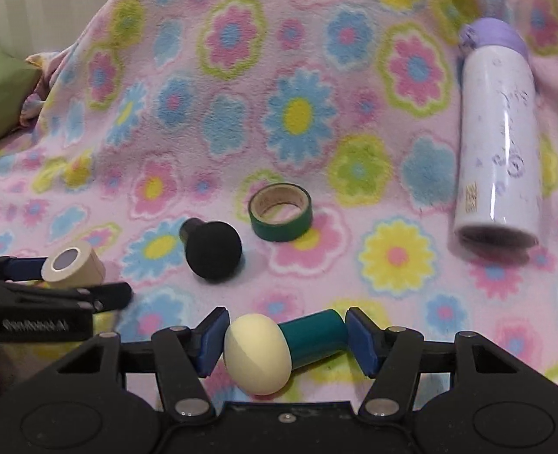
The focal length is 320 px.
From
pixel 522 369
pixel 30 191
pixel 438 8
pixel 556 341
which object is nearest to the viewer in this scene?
pixel 522 369

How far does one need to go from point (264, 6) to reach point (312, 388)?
286 millimetres

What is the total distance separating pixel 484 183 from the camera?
0.557 feet

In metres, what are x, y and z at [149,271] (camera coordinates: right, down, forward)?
(-0.095, 0.032, 0.224)

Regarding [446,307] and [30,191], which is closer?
[446,307]

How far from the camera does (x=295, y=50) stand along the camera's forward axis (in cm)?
23.9

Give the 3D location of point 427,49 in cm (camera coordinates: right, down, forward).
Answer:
(11.9, -14.6, 21.6)

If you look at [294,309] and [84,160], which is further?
[84,160]

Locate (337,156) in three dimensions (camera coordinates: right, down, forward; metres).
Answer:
(0.046, -0.056, 0.249)

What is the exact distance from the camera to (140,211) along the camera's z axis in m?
0.290

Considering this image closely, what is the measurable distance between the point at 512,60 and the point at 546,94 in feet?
0.171

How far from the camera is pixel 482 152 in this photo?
0.580ft

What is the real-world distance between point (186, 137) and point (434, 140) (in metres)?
0.213

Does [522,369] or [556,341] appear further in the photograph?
[556,341]

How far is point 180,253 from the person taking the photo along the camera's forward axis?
0.237 metres

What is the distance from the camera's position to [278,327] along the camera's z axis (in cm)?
12.5

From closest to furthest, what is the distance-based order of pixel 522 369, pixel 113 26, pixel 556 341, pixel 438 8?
pixel 522 369 → pixel 556 341 → pixel 438 8 → pixel 113 26

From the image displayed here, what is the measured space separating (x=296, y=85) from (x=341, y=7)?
7.8 centimetres

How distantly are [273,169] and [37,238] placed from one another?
25.7cm

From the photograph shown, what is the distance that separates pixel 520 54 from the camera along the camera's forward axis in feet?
0.574

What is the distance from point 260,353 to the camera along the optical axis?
11.4cm

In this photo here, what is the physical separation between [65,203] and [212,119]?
195mm

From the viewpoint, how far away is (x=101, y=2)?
325mm
